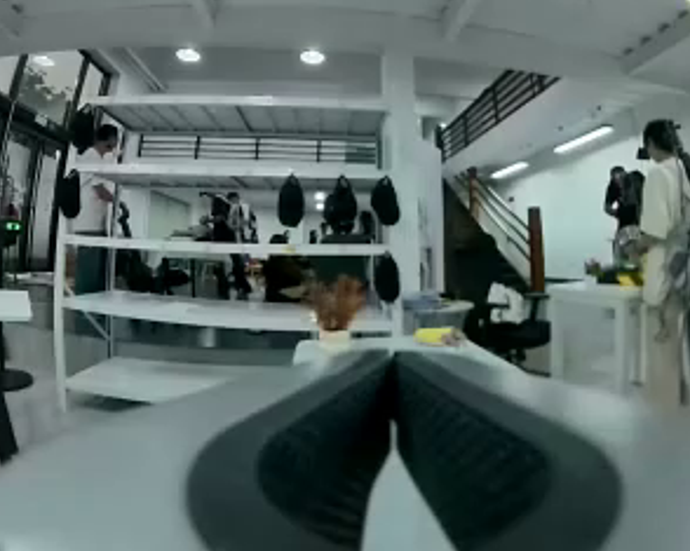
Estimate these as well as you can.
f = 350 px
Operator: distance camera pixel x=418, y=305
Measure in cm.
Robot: 198.7 cm
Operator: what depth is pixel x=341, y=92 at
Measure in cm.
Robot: 460.1 cm
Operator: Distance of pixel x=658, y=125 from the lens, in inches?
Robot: 46.9 in
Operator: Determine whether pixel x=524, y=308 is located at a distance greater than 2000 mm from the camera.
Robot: Yes
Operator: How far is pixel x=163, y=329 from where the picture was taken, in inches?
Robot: 117.8 in
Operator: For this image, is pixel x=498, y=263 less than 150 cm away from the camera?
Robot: No
